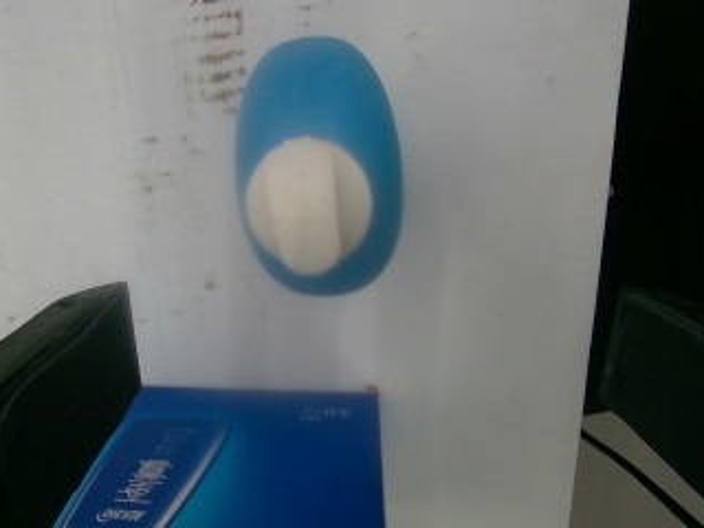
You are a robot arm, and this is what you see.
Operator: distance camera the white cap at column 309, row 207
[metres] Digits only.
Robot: 0.115
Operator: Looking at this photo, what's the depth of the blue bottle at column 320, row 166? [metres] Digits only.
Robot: 0.116
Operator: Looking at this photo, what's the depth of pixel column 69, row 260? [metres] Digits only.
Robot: 0.323
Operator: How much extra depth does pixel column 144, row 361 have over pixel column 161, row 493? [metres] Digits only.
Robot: 0.105
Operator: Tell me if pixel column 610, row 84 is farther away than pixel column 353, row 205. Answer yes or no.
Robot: Yes.
